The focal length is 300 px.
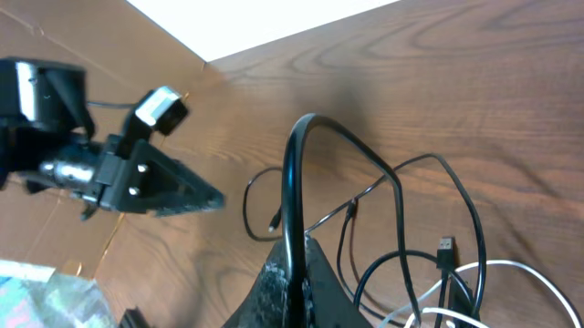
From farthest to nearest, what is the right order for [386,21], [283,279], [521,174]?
[386,21], [521,174], [283,279]

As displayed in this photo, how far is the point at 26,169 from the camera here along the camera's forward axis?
0.884 feet

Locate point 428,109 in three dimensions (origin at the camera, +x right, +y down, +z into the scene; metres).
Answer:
(0.183, -0.070, 0.387)

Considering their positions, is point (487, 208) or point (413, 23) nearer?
point (487, 208)

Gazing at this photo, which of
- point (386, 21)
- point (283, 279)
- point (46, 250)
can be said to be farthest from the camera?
point (46, 250)

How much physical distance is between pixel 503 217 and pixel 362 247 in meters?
0.151

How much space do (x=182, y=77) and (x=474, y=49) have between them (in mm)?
895

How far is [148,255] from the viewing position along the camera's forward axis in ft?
2.366

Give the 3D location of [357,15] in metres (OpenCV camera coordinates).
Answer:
(0.134, -0.292, 0.581)

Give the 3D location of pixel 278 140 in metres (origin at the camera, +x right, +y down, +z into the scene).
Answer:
(-0.020, -0.042, 0.571)

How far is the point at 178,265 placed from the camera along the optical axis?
2.028 feet

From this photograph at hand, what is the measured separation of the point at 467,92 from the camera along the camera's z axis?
0.361 m

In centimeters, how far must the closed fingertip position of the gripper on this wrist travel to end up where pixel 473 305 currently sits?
24.8

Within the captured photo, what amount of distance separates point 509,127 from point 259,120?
45.3 centimetres

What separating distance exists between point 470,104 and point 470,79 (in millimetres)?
37

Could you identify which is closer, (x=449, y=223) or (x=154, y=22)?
(x=449, y=223)

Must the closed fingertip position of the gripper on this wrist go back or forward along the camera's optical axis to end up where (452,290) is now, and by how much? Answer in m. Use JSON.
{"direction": "forward", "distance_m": 0.178}

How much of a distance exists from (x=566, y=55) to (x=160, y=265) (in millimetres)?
766

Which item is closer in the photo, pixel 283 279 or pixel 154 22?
pixel 283 279

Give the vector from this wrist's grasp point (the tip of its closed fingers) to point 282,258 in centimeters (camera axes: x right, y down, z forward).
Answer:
(-0.2, -0.9, -1.4)

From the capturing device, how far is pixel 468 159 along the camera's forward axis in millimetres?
326

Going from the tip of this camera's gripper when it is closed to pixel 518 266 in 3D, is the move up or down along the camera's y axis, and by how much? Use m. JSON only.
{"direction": "down", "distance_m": 0.057}

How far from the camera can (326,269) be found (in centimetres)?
7.5

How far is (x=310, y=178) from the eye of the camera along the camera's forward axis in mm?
473

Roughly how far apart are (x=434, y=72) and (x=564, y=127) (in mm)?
165

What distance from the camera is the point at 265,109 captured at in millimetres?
650

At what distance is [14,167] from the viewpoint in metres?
0.269
